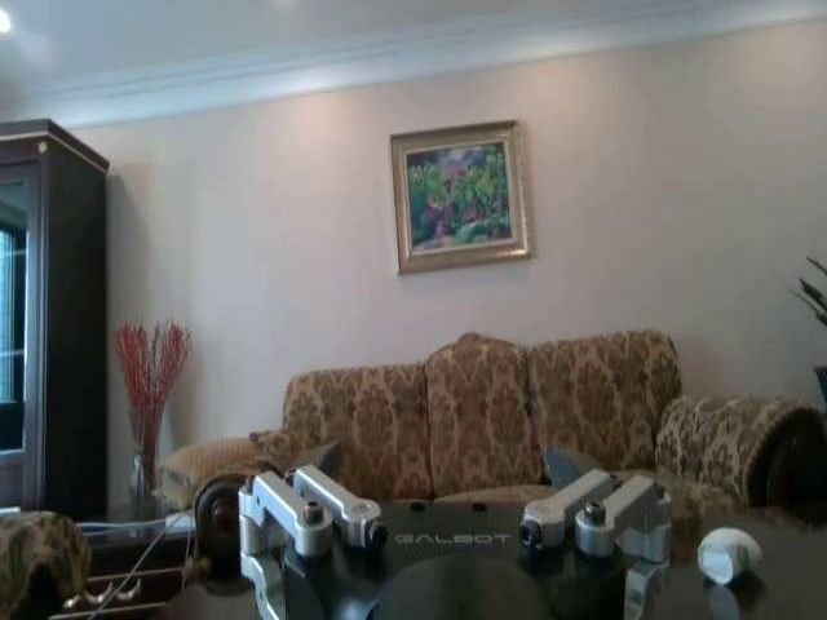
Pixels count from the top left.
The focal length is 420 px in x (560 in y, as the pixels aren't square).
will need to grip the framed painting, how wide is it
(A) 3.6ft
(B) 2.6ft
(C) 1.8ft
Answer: B
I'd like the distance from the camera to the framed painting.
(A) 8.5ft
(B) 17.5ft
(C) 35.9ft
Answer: A
